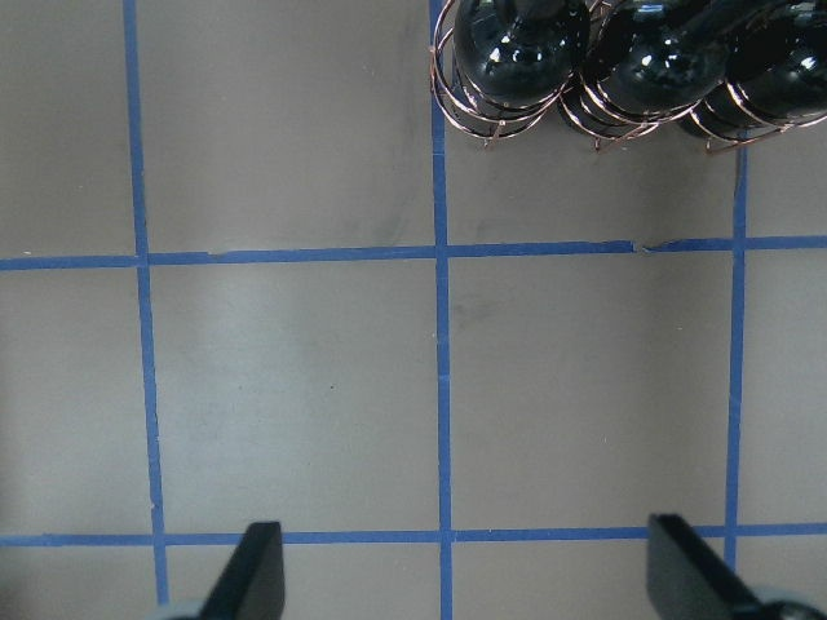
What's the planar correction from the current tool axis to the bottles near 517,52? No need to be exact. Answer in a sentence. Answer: In the plane at right angles to the fingers, the tool must move to align with the bottles near 517,52 by 4 cm right and 17 cm up.
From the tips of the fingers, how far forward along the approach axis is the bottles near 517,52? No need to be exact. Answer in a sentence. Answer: In the pointing direction, the distance still to close between the jaws and the bottles near 517,52 is 15 cm.
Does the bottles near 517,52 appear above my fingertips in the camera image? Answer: Yes.
